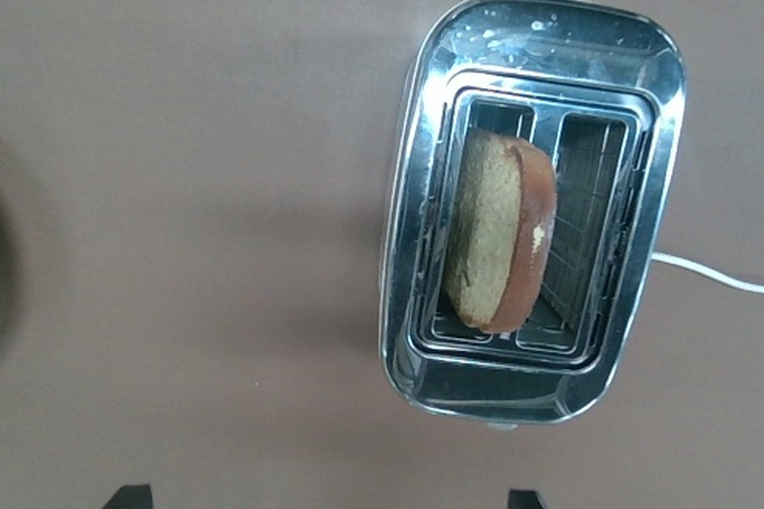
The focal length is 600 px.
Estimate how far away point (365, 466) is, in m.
0.594
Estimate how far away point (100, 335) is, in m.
0.560
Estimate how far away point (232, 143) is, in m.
0.512
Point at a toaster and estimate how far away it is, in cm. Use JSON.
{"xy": [581, 79], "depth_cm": 32.2}
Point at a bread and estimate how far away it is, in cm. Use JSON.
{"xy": [505, 196], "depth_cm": 31.0}
